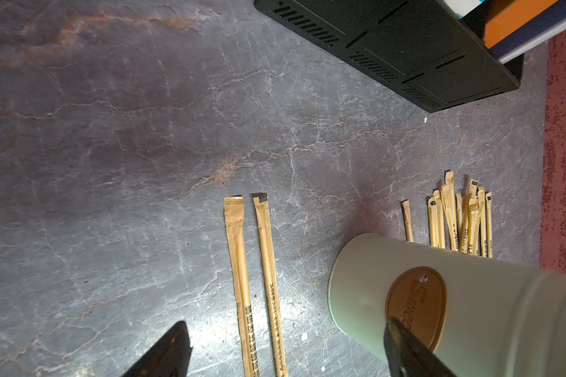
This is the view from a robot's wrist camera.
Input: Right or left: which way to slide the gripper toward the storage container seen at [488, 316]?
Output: right
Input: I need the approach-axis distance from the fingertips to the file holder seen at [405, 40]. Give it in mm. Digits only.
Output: 168
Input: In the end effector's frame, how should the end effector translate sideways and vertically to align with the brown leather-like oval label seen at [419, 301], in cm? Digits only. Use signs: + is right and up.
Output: 9.0, -4.2
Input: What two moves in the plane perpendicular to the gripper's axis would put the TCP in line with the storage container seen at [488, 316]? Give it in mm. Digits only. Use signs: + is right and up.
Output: 113, -25
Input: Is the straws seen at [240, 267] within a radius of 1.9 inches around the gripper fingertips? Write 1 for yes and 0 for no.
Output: 0
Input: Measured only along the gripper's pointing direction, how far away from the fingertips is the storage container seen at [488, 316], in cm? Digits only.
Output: 2.6
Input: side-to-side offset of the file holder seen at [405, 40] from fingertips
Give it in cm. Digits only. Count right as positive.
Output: 10.1
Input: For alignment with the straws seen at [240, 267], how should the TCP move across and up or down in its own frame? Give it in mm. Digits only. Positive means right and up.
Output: -37, -41
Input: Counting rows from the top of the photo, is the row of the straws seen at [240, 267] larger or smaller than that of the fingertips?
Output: smaller
